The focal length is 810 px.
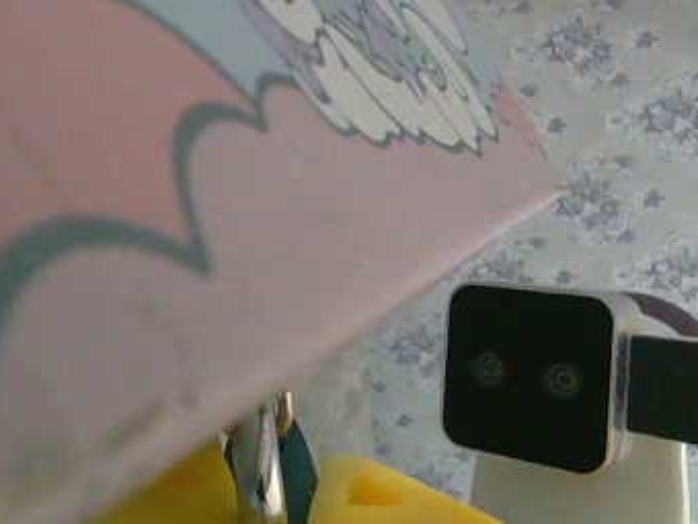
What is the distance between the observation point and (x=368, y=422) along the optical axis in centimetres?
64.9

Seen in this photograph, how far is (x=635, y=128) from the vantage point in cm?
59.9

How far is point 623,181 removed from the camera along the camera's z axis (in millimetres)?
606

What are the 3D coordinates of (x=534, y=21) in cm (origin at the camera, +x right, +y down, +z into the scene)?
(13.6, -17.7, 60.0)

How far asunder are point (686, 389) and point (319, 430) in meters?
0.330

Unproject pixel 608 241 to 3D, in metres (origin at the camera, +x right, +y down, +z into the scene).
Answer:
(0.188, -0.016, 0.615)

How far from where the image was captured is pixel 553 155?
61.3 cm

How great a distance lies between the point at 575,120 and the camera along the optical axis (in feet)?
1.985

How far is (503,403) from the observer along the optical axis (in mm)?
190

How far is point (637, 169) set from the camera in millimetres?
603

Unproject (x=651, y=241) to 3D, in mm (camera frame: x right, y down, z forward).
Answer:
(216, -16, 609)

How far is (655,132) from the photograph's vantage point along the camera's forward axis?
0.596 meters

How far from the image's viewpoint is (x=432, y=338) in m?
0.646
